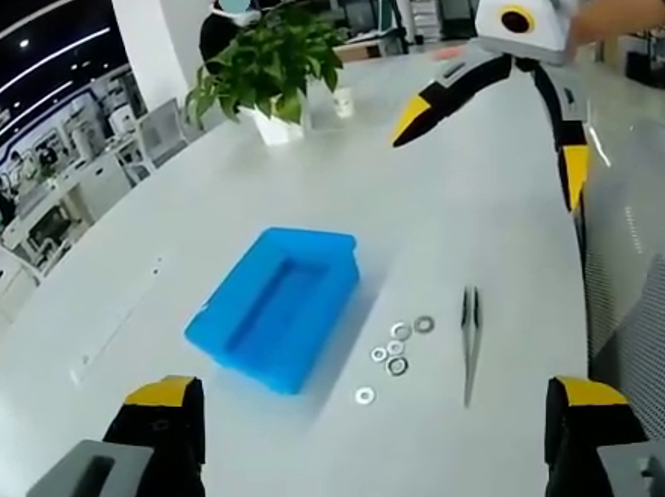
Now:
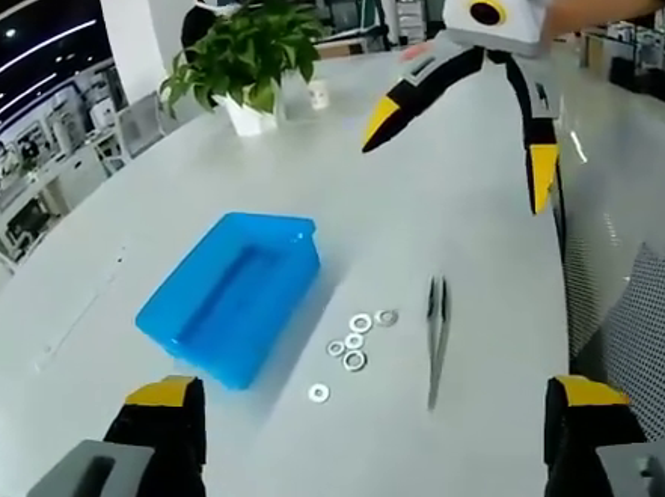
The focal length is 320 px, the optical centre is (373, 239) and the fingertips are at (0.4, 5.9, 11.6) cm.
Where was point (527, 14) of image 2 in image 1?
[553, 23]
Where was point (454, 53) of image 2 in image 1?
[484, 59]
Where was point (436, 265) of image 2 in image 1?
[468, 275]
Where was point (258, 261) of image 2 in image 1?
[298, 274]
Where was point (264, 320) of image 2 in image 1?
[312, 331]
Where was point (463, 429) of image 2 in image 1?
[494, 428]
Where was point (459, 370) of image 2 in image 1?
[492, 373]
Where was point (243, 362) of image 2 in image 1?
[292, 369]
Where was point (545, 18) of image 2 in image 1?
[570, 27]
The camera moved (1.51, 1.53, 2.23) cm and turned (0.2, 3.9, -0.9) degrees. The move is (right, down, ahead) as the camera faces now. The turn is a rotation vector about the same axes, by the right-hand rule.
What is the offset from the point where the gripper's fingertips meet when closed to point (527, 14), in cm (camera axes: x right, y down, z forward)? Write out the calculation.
In image 1: (553, 23)
Lens distortion: too large to triangulate
Depth by eye: about 15.9 cm
Right of the camera: about 10.5 cm
Down from the camera: about -15.5 cm
Offset = (right, down, depth) - fingertips = (10.5, -15.5, 15.9) - (0.4, 5.9, 11.6) = (10.1, -21.4, 4.3) cm
Between the fingers? no
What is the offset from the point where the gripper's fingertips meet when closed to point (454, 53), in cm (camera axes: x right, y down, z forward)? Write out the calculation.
In image 1: (484, 59)
Lens distortion: too large to triangulate
Depth by eye: about 22.7 cm
Right of the camera: about 6.8 cm
Down from the camera: about -15.5 cm
Offset = (right, down, depth) - fingertips = (6.8, -15.5, 22.7) - (0.4, 5.9, 11.6) = (6.4, -21.4, 11.1) cm
Between the fingers? no
